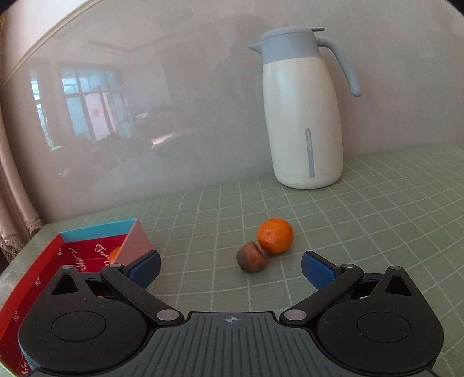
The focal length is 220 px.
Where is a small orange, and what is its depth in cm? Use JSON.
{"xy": [274, 235], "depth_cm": 21.6}
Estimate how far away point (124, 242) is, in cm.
21.4
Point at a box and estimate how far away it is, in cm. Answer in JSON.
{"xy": [84, 248], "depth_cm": 28.2}
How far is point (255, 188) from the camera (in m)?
0.393
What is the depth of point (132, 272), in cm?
9.5
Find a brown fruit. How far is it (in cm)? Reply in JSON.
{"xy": [250, 258], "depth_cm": 20.5}
